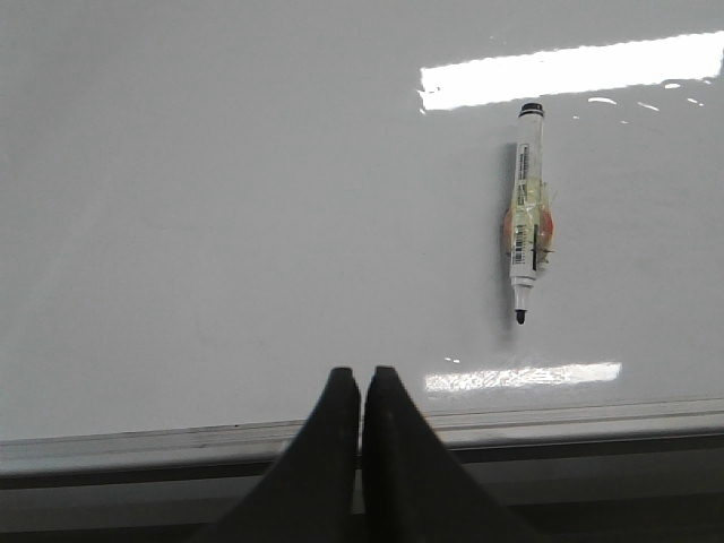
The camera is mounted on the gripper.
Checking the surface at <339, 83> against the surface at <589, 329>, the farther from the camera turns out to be the surface at <339, 83>.
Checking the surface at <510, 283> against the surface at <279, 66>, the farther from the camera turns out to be the surface at <279, 66>.
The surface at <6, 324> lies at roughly thirty-five centimetres from the camera.
